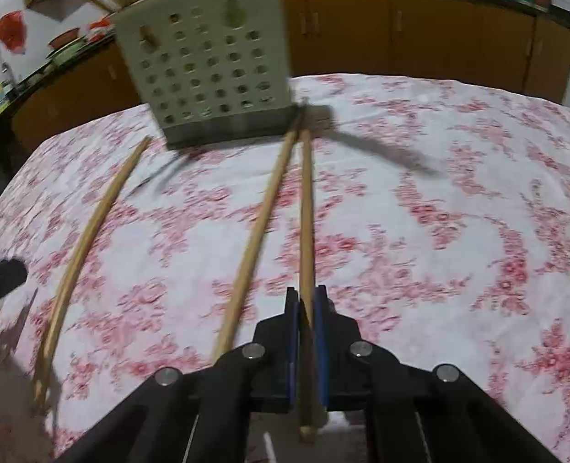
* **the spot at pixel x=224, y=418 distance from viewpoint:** 5.2 centimetres
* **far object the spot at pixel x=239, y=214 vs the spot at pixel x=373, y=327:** The spot at pixel x=239, y=214
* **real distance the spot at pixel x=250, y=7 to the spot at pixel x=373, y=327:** 21.1 centimetres
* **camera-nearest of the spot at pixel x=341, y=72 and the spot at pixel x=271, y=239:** The spot at pixel x=271, y=239
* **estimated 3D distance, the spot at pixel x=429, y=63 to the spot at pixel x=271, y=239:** 143.0 centimetres
